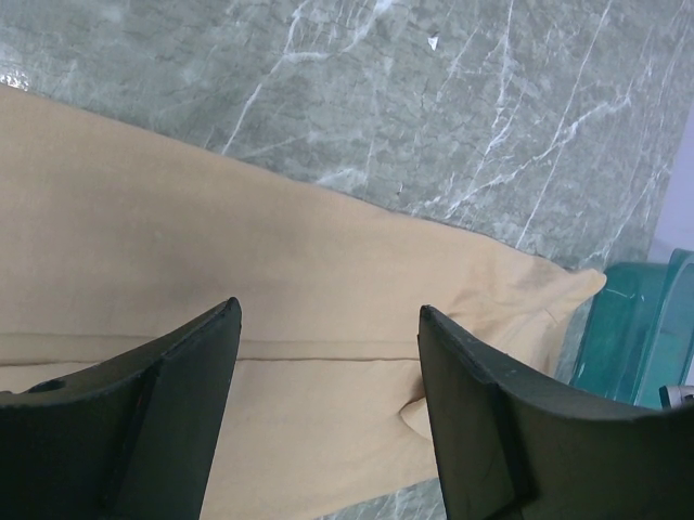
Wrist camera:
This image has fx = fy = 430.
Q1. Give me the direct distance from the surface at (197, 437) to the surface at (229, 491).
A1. 18.3 centimeters

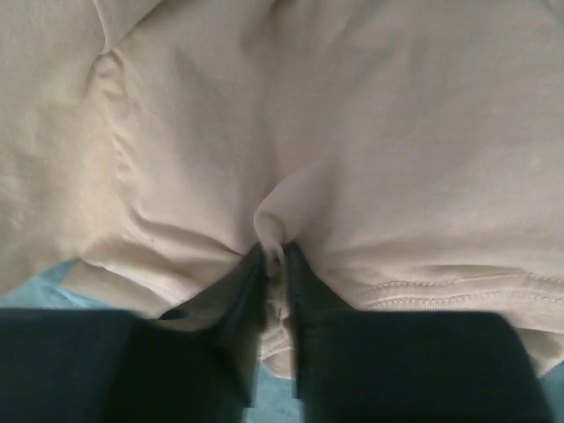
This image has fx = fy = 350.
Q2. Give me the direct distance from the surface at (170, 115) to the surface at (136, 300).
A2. 9.6 centimeters

